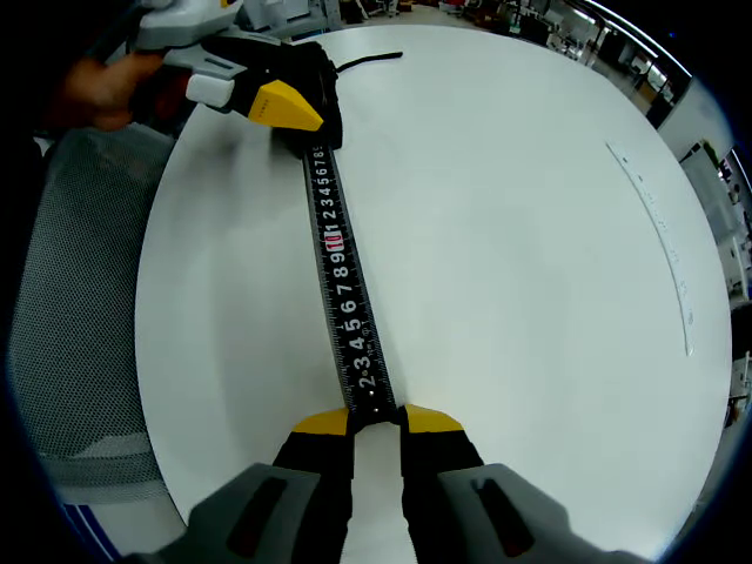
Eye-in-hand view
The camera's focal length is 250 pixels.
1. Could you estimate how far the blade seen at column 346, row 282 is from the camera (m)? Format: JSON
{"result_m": 0.126}
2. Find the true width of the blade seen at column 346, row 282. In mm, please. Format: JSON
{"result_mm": 20}
